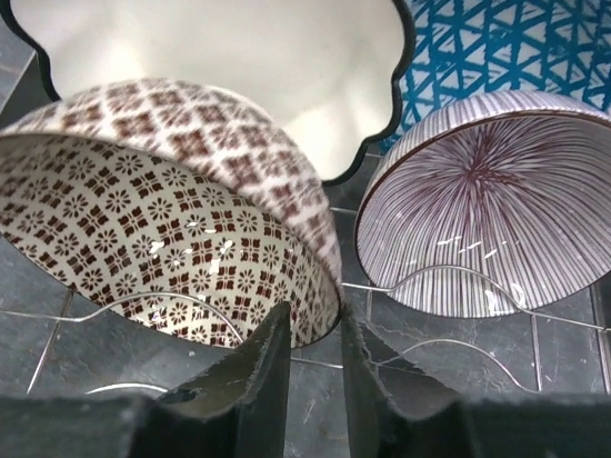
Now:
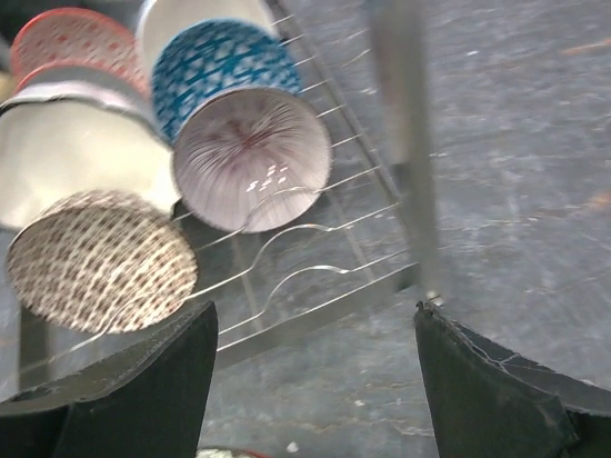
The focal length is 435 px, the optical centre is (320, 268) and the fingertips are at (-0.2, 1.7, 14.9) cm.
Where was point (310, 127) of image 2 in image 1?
[582, 223]
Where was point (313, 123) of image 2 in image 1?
[599, 227]
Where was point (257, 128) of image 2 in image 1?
[503, 164]
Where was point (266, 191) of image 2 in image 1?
[442, 250]
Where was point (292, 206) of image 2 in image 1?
[465, 297]
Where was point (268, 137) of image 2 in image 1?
[502, 184]
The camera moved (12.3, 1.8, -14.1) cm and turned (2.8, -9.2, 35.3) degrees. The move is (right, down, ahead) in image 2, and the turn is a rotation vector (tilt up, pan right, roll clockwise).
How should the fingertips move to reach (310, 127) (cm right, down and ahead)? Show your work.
In image 1: (582, 223)
Lens distortion: small
With the camera's turn undone = (582, 223) rotated by (-2.8, 9.2, -35.3) degrees = (600, 61)
Shift in x = 600 - 310 = 290 px
Pixels from centre = 600 - 320 = 280 px
Depth = (focal length * move right - pixels from centre * move ahead) / shift = (435 * 12.3 - 280 * (-14.1)) / 290 = (5350.5 - (-3948)) / 290 = 9298.5 / 290 = 32.1 cm
Right of the camera = (x - centre x) * depth / focal length = (310 - 320) * 32.1 / 435 = -0.7 cm
Down from the camera = (y - centre y) * depth / focal length = (127 - 268) * 32.1 / 435 = -10.4 cm
Offset = (right, down, depth) - fingertips = (-0.7, -10.4, 32.1) - (-0.2, 1.7, 14.9) = (-0.5, -12.1, 17.2) cm
If I closed now, would that point be between the fingertips? no
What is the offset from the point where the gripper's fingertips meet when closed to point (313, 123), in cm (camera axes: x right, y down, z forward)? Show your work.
In image 1: (599, 227)
Lens distortion: small
With the camera's turn undone = (599, 227) rotated by (-2.8, 9.2, -35.3) degrees = (620, 52)
Shift in x = 620 - 313 = 307 px
Pixels from centre = 620 - 320 = 300 px
Depth = (focal length * move right - pixels from centre * move ahead) / shift = (435 * 12.3 - 300 * (-14.1)) / 307 = (5350.5 - (-4230)) / 307 = 9580.5 / 307 = 31.2 cm
Right of the camera = (x - centre x) * depth / focal length = (313 - 320) * 31.2 / 435 = -0.5 cm
Down from the camera = (y - centre y) * depth / focal length = (123 - 268) * 31.2 / 435 = -10.4 cm
Offset = (right, down, depth) - fingertips = (-0.5, -10.4, 31.2) - (-0.2, 1.7, 14.9) = (-0.3, -12.1, 16.3) cm
If I closed now, would that point be between the fingertips? no
